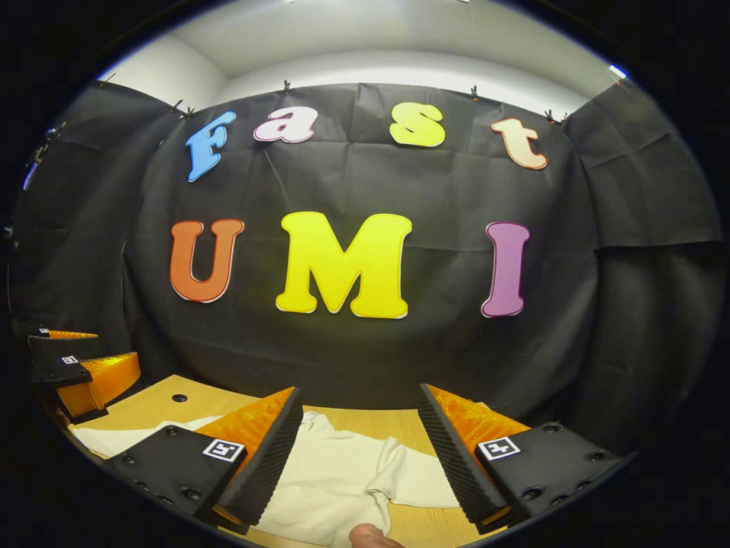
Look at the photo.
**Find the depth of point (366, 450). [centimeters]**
approx. 43.5cm

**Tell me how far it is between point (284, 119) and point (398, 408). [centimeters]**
approx. 124.0cm

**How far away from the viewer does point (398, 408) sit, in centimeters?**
approx. 64.6cm

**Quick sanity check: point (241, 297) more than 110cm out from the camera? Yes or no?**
no

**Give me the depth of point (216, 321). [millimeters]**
approx. 662mm

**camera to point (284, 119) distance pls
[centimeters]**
approx. 74.2cm

